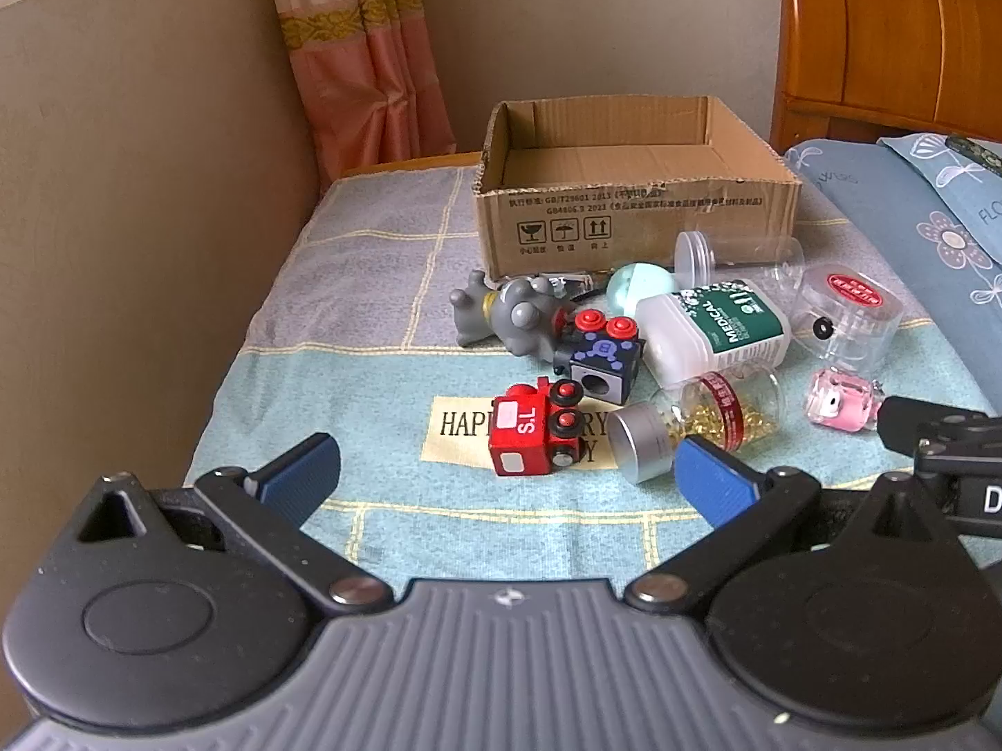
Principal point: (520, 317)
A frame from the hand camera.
Taking the camera as the origin, where is the pink toy? Express it as x, y, z in millimetres along x right, y down, z forward.
[198, 51, 254]
Tell me the coordinates of the red toy train in the camera's frame of reference, where the axes are x right, y down, z forward, in millimetres.
[13, 57, 261]
Locate the grey toy animal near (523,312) in 3D relative to the camera. Output x, y, z in millimetres, where the axes are x right, y down, z forward.
[8, -3, 311]
